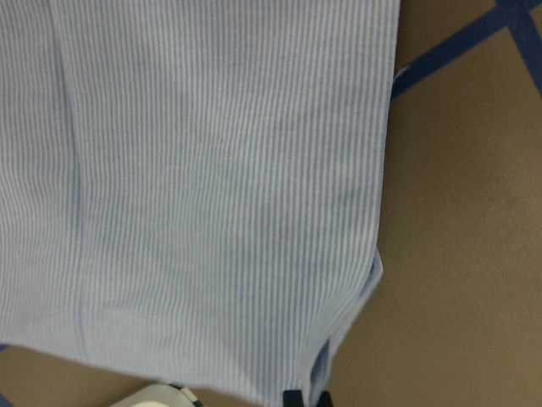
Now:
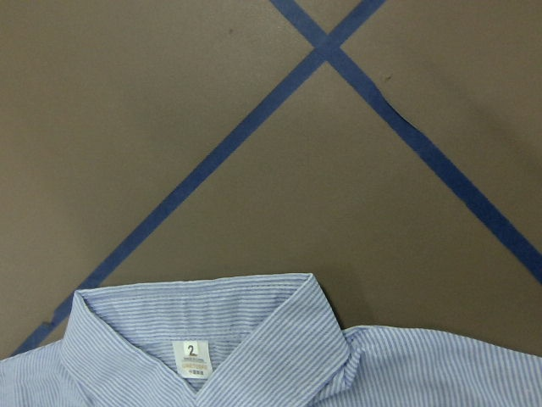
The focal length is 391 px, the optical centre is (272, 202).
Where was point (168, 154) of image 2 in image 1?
out of view
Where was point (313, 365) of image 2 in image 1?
out of view
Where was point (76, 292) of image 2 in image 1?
out of view
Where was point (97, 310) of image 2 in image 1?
out of view
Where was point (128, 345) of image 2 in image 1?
out of view
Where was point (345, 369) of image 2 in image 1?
out of view
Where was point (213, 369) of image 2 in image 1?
out of view
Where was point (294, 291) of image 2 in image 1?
out of view
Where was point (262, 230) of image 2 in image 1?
out of view
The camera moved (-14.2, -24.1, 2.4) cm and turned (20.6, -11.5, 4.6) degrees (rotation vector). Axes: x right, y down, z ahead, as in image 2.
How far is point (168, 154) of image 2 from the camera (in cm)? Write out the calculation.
In image 1: out of view, so can't triangulate
Depth ≈ 25.1 cm
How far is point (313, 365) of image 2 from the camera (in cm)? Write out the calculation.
In image 1: out of view, so can't triangulate
Depth ≈ 21.9 cm
